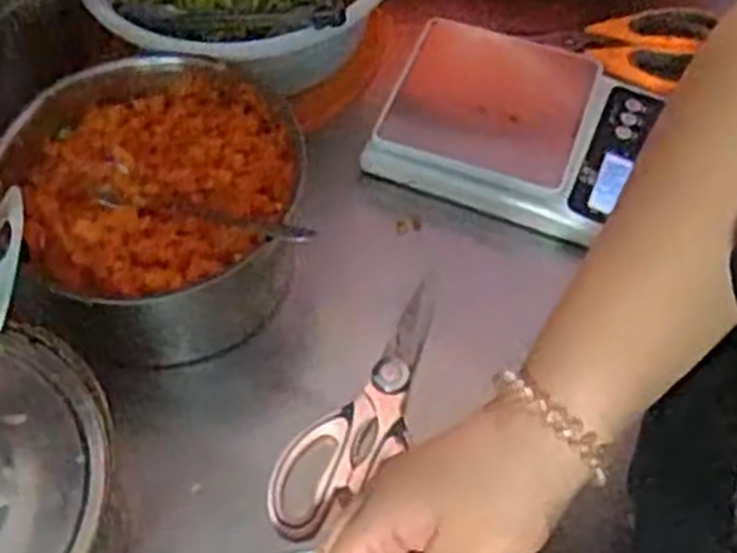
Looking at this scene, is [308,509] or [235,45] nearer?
[308,509]

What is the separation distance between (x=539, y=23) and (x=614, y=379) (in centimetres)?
47.9

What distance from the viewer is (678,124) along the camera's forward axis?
1.398 feet

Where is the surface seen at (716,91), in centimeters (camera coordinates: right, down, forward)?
(15.4, -8.2, 41.7)

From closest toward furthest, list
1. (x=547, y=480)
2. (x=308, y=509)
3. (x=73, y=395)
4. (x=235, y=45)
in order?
(x=547, y=480), (x=73, y=395), (x=308, y=509), (x=235, y=45)

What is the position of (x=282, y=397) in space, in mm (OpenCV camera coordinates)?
(-61, 84, 667)

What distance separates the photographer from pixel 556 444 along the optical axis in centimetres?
39.0

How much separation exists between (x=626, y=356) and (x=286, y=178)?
28.6 cm

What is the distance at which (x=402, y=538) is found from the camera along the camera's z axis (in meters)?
0.40

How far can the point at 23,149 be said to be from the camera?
2.024 ft

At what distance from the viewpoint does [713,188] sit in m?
0.40

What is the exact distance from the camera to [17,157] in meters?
0.61

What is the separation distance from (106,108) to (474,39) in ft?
1.02

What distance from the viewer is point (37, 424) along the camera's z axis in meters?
0.49

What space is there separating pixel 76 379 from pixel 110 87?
9.13 inches

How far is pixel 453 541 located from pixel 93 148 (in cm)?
37.4

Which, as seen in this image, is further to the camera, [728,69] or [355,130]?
[355,130]

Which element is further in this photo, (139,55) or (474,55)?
(474,55)

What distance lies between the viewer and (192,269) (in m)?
0.56

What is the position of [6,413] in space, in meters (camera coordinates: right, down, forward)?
(-0.190, 0.071, 0.494)

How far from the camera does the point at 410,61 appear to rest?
2.479 feet

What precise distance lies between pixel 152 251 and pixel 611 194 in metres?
0.33

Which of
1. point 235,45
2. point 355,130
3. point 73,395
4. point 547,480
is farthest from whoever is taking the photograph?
point 355,130
